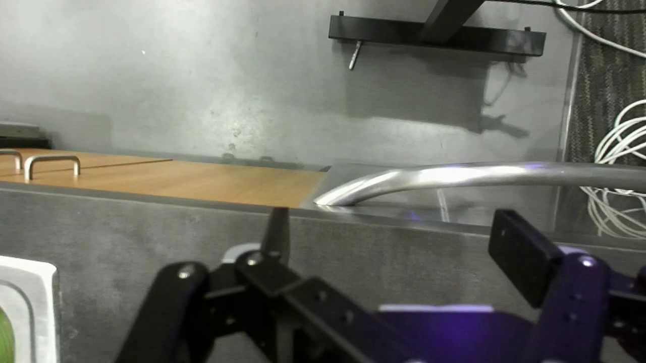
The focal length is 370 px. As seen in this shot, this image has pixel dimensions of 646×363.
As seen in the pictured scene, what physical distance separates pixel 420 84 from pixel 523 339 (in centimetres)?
111.7

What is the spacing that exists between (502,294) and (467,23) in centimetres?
101.4

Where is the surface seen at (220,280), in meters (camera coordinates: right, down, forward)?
(-0.031, 0.030, 0.112)

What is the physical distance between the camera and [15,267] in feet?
1.056

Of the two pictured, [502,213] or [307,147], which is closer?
[502,213]

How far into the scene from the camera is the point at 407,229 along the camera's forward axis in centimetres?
28.9

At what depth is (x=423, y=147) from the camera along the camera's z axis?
114.5 centimetres

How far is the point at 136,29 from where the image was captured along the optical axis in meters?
1.214

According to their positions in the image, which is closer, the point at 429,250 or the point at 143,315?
the point at 143,315

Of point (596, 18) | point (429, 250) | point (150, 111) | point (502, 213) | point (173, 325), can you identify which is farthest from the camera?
point (150, 111)

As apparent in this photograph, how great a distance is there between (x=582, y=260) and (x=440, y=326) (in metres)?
0.059

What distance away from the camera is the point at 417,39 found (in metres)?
1.060

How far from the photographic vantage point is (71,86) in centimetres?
126.8

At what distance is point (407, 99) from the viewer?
1.132m

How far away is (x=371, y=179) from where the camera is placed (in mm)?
380

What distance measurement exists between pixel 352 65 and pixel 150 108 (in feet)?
2.254

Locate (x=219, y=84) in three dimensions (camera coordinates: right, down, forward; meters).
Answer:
(-0.337, -0.315, 1.204)

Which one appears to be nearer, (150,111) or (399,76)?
(399,76)

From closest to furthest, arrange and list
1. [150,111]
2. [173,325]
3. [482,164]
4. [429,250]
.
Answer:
[173,325], [429,250], [482,164], [150,111]

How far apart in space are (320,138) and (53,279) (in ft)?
3.011

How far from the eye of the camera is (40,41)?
4.133ft

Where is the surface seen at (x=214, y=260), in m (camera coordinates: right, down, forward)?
(-0.091, 0.066, 0.310)

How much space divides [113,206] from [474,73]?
1.061 m
